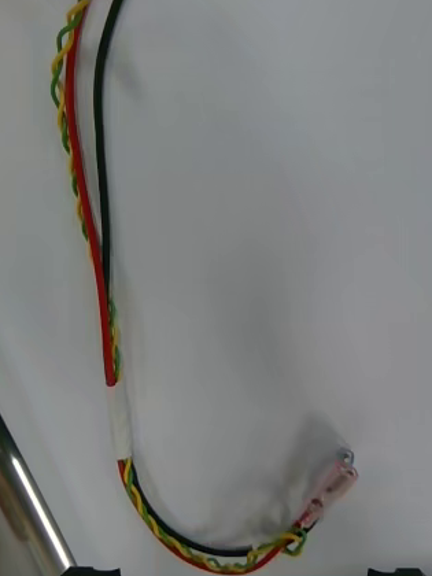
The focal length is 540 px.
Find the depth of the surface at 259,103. Maybe 12.7 centimetres.
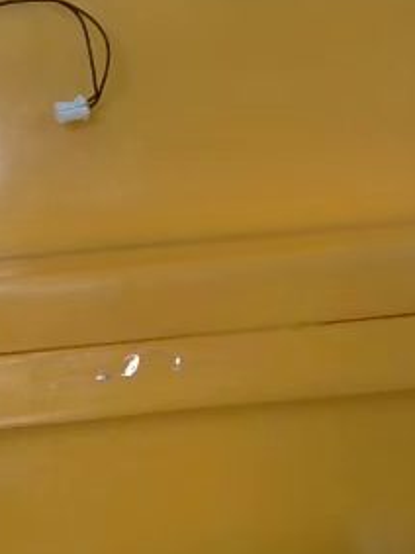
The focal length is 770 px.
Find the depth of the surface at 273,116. Maybe 22.0 centimetres.
